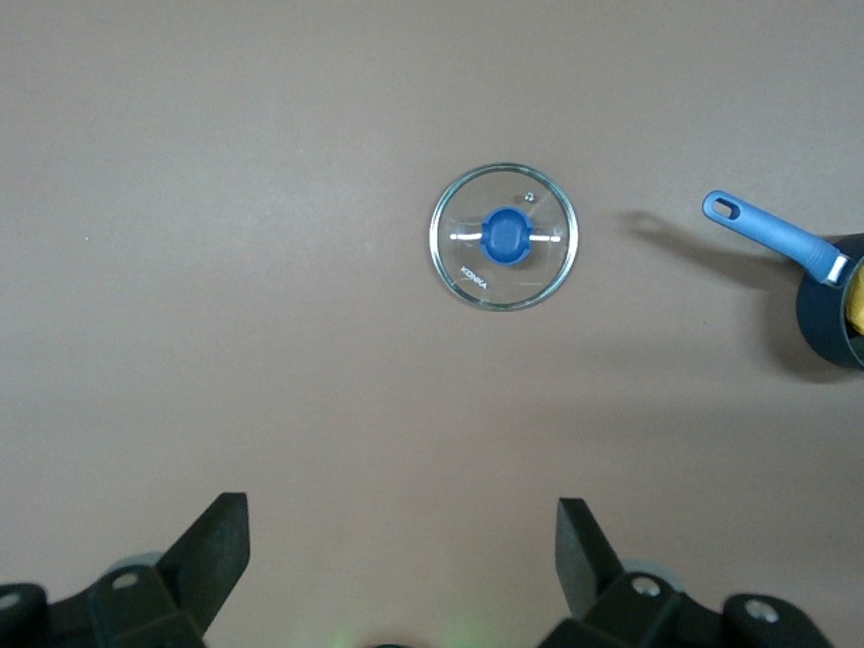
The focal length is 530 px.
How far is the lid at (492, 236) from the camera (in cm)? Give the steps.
Physical size ≈ 17.4 cm
Edges: (429, 236), (577, 236)
Size in the image = 577 − 429 = 148 px
Depth = focal length × physical size / size in the image = 530 × 17.4 / 148 = 62.3 cm
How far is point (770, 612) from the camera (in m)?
0.094
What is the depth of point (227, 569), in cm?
13.7
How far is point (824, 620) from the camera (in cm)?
66.3
